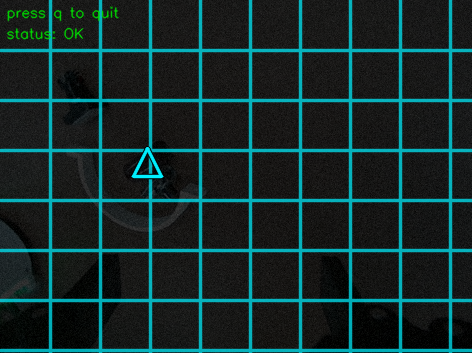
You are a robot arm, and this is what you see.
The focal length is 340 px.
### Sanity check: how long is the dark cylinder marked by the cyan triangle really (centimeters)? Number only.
6.7

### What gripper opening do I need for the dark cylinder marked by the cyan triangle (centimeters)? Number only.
2.8

